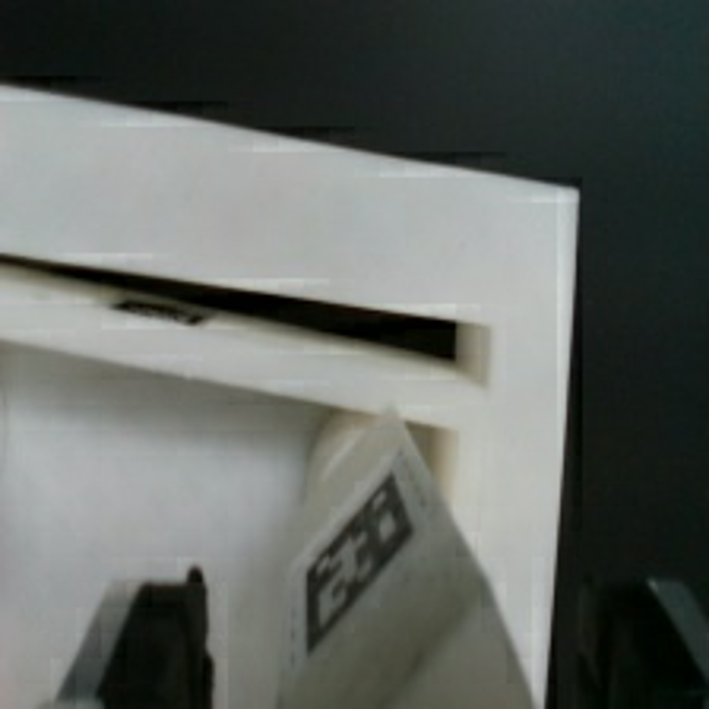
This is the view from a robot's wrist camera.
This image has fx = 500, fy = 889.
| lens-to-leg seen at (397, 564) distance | 7.5 cm |
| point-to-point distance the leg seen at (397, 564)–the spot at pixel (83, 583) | 10.7 cm |
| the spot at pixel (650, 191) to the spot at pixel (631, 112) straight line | 1.5 cm |
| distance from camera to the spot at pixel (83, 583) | 14.1 cm |
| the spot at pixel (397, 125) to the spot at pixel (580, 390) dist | 7.2 cm |
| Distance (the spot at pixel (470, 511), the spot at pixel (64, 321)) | 9.5 cm |
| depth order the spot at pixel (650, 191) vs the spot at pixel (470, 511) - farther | the spot at pixel (650, 191) |
